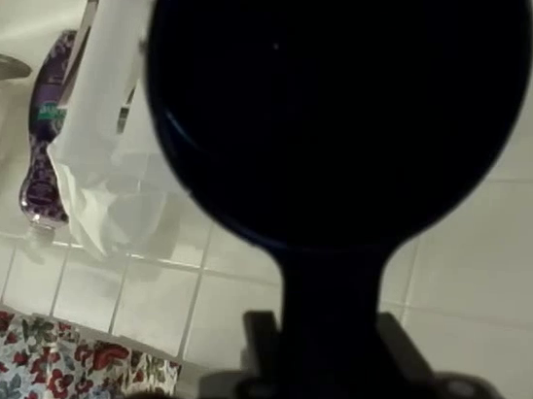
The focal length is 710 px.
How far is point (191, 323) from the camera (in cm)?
73.5
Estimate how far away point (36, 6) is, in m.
0.778
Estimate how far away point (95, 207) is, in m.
0.585
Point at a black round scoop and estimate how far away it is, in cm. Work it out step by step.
Position in the image: (337, 46)
Opposite edges: (164, 151), (499, 151)
Apparent size = 499 - 164 = 335 px
Physical size ≈ 6.6 cm
Depth = focal length * physical size / apparent size = 710 * 6.6 / 335 = 14.0 cm
